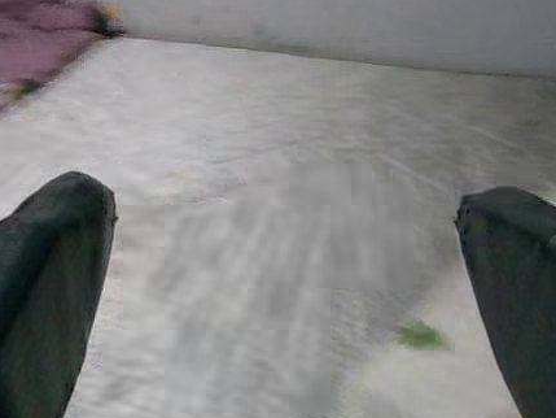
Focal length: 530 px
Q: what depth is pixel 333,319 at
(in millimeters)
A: 663 mm
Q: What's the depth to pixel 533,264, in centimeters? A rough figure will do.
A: 8 cm
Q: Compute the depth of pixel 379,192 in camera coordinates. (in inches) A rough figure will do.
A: 36 in
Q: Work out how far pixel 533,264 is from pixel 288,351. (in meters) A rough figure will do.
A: 0.56 m
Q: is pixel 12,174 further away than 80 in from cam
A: no
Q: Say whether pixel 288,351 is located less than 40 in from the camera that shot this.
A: yes
